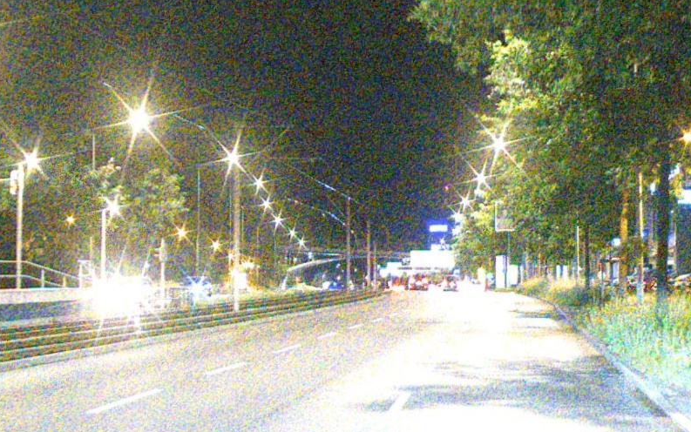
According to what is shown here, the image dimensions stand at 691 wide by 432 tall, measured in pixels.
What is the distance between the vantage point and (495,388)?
19.7 metres

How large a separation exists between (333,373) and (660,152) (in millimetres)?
13100

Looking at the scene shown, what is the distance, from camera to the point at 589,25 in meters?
19.2

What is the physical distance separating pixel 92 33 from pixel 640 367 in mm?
16182

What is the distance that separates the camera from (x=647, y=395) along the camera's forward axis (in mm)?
18430

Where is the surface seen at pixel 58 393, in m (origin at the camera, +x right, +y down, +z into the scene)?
(-3.64, 2.17, 18.48)

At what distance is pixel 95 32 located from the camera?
32.8 m

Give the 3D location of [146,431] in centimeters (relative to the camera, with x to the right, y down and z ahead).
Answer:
(-193, 202, 1408)

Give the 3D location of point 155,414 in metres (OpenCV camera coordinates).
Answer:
(-2.07, 2.08, 15.75)

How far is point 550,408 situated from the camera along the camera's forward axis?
1681 cm

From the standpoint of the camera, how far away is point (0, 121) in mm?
74718

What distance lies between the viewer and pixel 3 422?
14810mm

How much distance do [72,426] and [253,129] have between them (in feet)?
145

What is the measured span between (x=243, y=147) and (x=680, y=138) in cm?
2989

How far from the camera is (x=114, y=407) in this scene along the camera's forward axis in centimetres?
1665

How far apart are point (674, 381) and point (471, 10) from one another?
5653mm

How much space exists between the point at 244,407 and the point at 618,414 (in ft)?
14.3

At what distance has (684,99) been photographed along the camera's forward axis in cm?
3007
